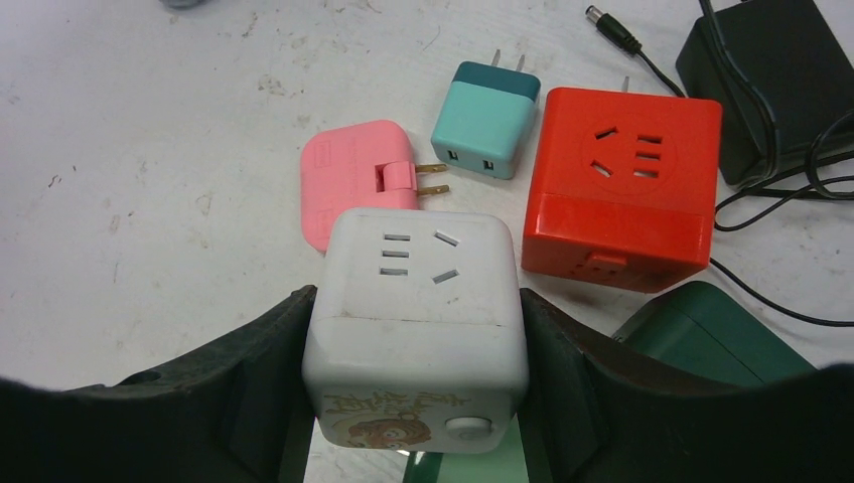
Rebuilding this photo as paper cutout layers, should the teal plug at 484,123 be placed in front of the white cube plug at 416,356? No.
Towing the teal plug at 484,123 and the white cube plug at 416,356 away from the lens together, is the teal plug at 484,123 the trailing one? No.
